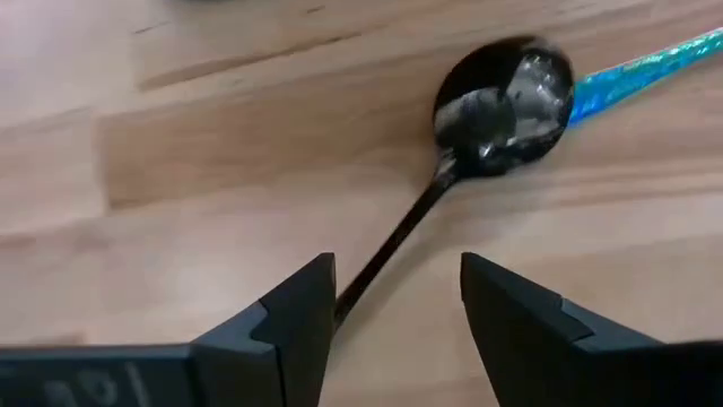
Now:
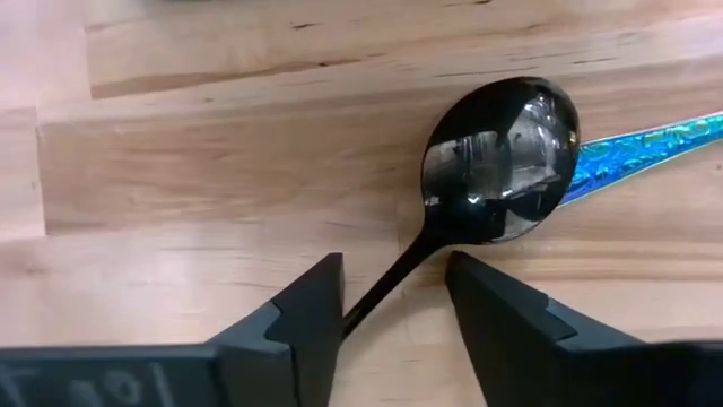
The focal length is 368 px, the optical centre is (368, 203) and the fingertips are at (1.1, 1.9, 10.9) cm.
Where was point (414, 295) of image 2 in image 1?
[434, 235]
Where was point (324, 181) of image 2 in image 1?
[347, 139]
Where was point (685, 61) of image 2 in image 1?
[651, 2]
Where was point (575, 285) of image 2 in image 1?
[579, 209]
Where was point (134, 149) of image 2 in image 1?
[177, 131]
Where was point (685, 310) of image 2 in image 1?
[676, 223]
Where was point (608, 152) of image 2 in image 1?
[592, 84]
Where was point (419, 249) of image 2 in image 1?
[434, 191]
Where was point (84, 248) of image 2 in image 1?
[137, 221]
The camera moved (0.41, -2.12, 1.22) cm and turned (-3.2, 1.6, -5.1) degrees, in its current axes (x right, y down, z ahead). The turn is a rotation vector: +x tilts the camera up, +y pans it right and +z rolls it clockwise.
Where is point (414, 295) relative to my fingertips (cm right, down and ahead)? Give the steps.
Match in image 1: (434, 235)
Lens distortion: small
With the camera's turn undone = (434, 235) rotated by (3.2, -1.6, 5.1) degrees = (421, 220)
Shift in y = 220 − 295 = -75 px
Pixels from centre = 220 − 203 = 17 px
Depth = (focal length × move down − pixels from centre × move ahead) ÷ shift = (368 × (-2.12) − 17 × 1.22) ÷ (-75) = (-780.16 − 20.74) ÷ (-75) = -800.9 ÷ (-75) = 10.7 cm
Right of the camera = (x − centre x) × depth ÷ focal length = (414 − 368) × 10.7 ÷ 368 = 1.3 cm
Down from the camera = (y − centre y) × depth ÷ focal length = (295 − 203) × 10.7 ÷ 368 = 2.7 cm
From the fingertips = (right, down, depth) − fingertips = (1.3, 2.7, 10.7) − (1.1, 1.9, 10.9) = (0.2, 0.8, -0.2) cm
Between the fingers? yes
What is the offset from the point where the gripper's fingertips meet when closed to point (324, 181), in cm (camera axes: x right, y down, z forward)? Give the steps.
Match in image 1: (347, 139)
Lens distortion: small
With the camera's turn undone = (347, 139) rotated by (3.2, -1.6, 5.1) degrees = (343, 115)
Shift in y = 115 − 181 = -66 px
Pixels from centre = 115 − 203 = -88 px
Depth = (focal length × move down − pixels from centre × move ahead) ÷ shift = (368 × (-2.12) − (-88) × 1.22) ÷ (-66) = (-780.16 − (-107.36)) ÷ (-66) = -672.8 ÷ (-66) = 10.2 cm
Right of the camera = (x − centre x) × depth ÷ focal length = (324 − 368) × 10.2 ÷ 368 = -1.2 cm
Down from the camera = (y − centre y) × depth ÷ focal length = (181 − 203) × 10.2 ÷ 368 = -0.6 cm
From the fingertips = (right, down, depth) − fingertips = (-1.2, -0.6, 10.2) − (1.1, 1.9, 10.9) = (-2.3, -2.5, -0.7) cm
Between the fingers? no
